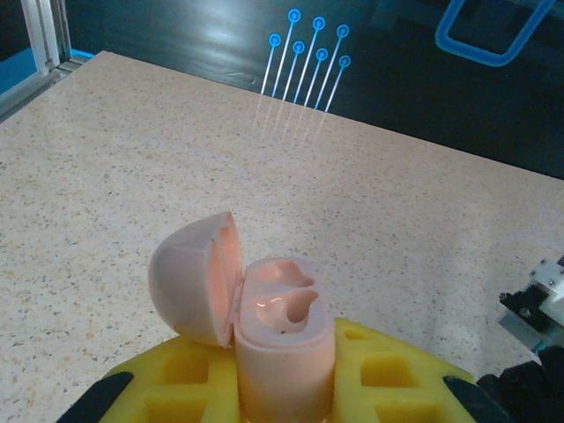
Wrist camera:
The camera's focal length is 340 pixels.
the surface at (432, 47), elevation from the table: 0.14 m
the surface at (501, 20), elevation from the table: 0.20 m
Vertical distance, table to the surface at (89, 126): 0.00 m
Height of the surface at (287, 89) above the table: 0.02 m
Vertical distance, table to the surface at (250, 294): 0.18 m
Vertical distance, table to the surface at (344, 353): 0.18 m
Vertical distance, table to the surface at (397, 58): 0.11 m
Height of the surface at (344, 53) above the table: 0.10 m
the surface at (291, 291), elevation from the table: 0.18 m
